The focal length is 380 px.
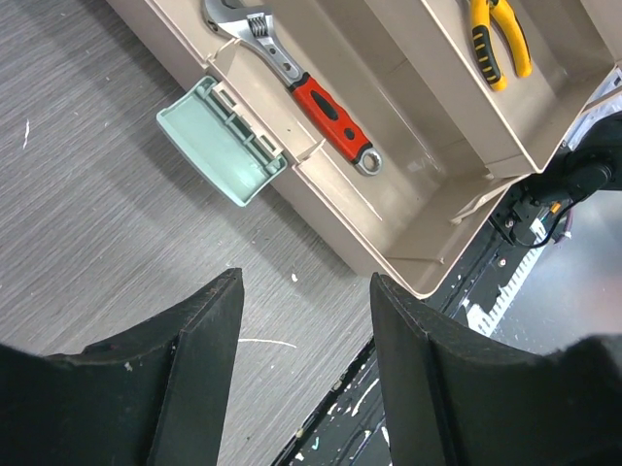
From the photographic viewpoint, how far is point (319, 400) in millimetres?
405

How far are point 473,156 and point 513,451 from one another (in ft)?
1.39

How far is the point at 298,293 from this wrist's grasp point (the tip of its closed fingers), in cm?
25.7

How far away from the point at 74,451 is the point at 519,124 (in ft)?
1.37

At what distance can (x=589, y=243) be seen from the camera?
598 millimetres

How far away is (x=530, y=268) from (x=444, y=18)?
37.0cm

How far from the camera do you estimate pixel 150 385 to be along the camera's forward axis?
0.209 feet

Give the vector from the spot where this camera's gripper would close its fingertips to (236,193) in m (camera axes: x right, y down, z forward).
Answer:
(-0.054, -0.047, 0.137)

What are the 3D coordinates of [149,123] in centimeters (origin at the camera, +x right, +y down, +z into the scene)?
(-15.2, -10.4, 35.5)

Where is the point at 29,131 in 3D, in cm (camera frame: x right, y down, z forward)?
(-23.7, -8.7, 31.7)

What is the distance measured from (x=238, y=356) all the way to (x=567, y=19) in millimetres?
434

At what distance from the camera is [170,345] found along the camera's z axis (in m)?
0.08

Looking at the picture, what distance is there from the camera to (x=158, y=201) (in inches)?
13.92

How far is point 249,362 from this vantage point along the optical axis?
0.38m

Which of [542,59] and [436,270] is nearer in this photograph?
[436,270]

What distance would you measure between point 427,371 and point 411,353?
12mm

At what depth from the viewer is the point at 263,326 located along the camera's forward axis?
38.5 cm

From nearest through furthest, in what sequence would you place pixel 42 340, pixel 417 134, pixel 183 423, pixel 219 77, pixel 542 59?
1. pixel 183 423
2. pixel 219 77
3. pixel 42 340
4. pixel 542 59
5. pixel 417 134

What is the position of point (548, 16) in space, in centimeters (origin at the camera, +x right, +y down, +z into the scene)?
(21.5, -19.8, 34.1)

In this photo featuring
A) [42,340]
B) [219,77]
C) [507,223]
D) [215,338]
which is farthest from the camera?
[507,223]

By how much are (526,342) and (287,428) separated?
357 mm

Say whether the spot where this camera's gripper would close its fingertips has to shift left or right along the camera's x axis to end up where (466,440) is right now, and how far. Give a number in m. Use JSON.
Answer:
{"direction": "right", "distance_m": 0.029}

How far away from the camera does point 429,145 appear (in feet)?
1.54

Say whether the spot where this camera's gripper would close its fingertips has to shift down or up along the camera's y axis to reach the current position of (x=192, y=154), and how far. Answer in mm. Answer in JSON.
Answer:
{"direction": "up", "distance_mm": 74}

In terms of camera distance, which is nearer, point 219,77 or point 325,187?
point 219,77

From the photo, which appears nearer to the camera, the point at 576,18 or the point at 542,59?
the point at 576,18

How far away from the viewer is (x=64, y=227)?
322 millimetres
